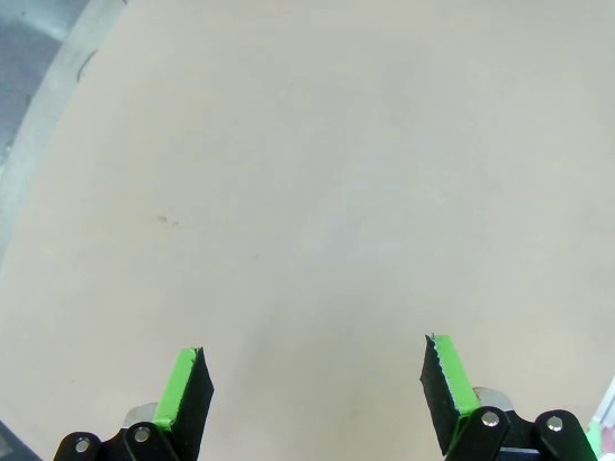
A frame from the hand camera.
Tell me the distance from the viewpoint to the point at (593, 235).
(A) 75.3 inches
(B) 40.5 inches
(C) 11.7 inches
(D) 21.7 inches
(C)
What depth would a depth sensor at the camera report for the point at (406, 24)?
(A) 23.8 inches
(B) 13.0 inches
(B)
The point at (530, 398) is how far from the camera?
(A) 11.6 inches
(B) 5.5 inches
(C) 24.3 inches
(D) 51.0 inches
(A)
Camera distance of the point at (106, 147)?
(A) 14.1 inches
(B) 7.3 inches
(A)
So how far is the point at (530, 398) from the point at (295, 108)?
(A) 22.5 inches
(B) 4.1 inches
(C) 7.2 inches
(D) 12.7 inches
(D)
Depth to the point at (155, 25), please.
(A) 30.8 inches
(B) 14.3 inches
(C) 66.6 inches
(B)
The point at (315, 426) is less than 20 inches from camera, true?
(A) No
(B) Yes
(B)
